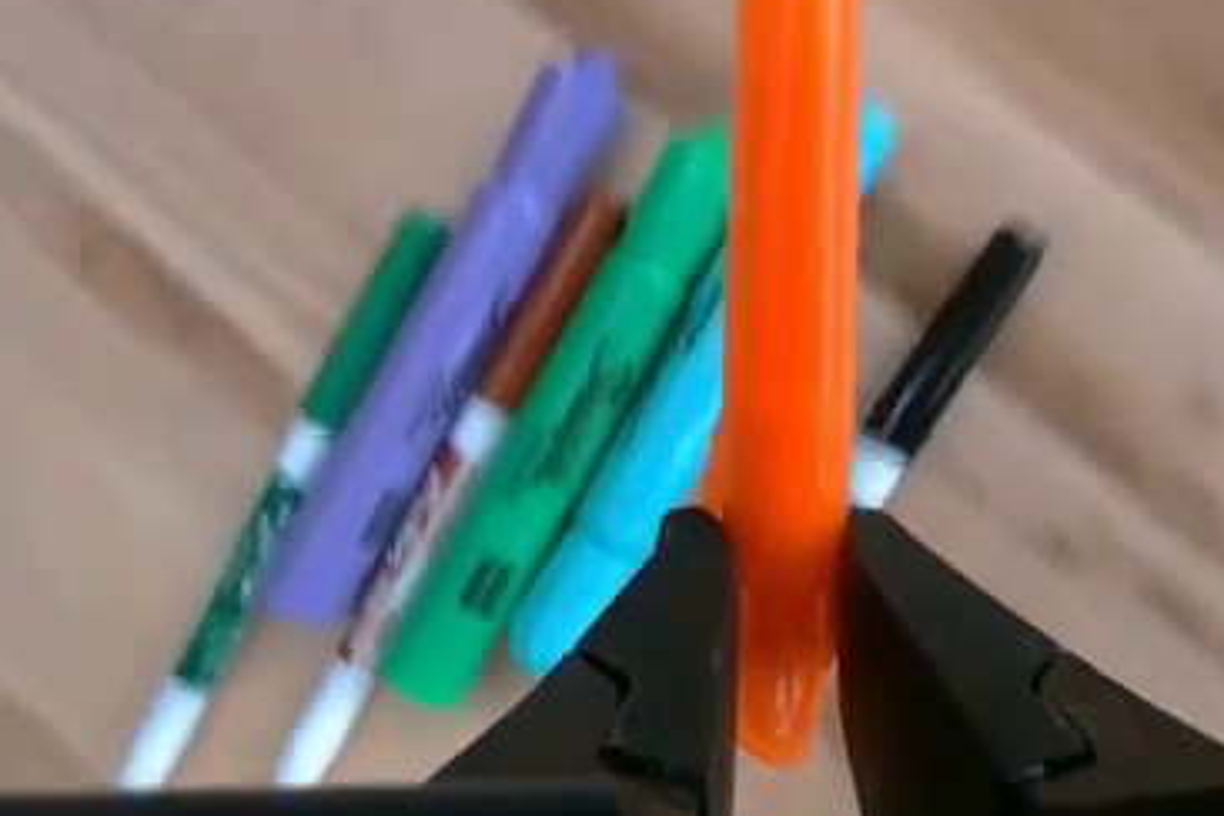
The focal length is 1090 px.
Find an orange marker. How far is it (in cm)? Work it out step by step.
Position in the image: (794, 165)
Edges: (729, 275), (856, 282)
Apparent size = √((856 − 729)² + (282 − 275)²) = 127 px
Real size ≈ 1.1 cm
Distance = focal length × real size ÷ apparent size = 1090 × 1.1 ÷ 127 = 9.4 cm
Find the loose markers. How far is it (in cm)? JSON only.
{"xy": [536, 436], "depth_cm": 20.1}
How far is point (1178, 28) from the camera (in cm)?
19.6
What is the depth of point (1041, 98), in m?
0.200
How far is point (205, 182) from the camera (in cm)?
22.7
